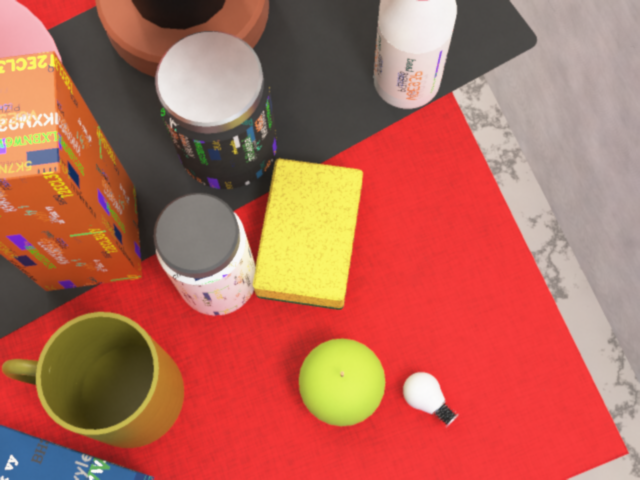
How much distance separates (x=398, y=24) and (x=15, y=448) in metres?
0.387

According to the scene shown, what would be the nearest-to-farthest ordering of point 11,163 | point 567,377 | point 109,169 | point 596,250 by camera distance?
point 11,163 < point 109,169 < point 567,377 < point 596,250

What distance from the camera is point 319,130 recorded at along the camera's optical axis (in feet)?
2.336

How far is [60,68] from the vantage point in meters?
0.505

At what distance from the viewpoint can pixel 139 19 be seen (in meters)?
0.707

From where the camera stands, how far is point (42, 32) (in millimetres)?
723

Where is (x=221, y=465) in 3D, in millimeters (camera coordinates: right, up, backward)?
(-71, -162, -632)

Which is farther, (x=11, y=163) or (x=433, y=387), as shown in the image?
(x=433, y=387)

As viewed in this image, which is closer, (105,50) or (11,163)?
(11,163)

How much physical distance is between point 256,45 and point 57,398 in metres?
0.333

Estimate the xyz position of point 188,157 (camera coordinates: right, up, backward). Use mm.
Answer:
(-97, 61, -648)

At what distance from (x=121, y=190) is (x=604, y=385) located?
0.996m

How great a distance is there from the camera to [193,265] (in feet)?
1.838

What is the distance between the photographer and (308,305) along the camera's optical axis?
665mm

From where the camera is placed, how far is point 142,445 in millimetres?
635

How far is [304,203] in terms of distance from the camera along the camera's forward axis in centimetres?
65.8

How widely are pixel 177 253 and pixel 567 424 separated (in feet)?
1.010
